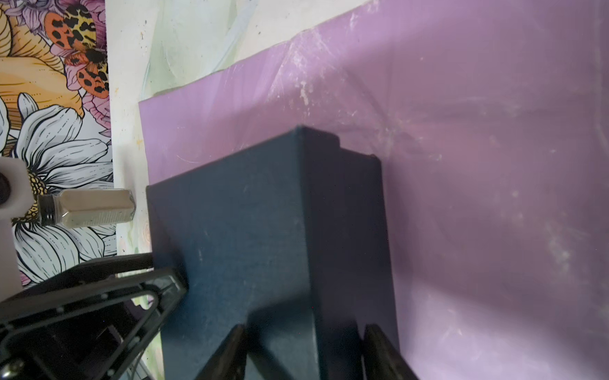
### In terms of distance to the camera, which is greater: the creased paper at [500, 164] or the dark-lidded jar at [95, 207]?
dark-lidded jar

### In terms of distance to the camera, which is greater: pixel [527, 308] or pixel [224, 108]?
pixel [224, 108]

### In terms of distance to the camera, which is greater: the box at [231, 228] or pixel [180, 192]?
pixel [180, 192]

### In terms of distance to the camera, which is greater: pixel [485, 369] or pixel [146, 127]?
pixel [146, 127]

